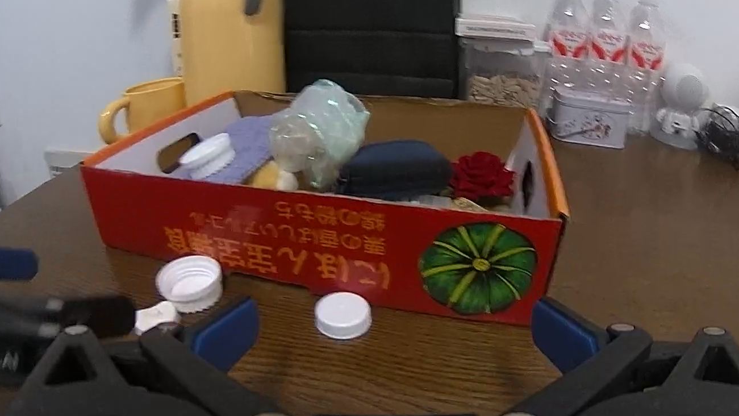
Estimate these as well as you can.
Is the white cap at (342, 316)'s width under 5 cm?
Yep

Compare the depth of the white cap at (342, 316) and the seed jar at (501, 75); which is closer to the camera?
The white cap

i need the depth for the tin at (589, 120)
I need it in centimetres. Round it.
~50 cm

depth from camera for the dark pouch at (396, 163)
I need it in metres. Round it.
~0.25 m

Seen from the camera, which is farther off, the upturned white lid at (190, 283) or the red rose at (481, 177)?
The red rose

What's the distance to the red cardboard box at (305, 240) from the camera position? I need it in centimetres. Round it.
~22 cm

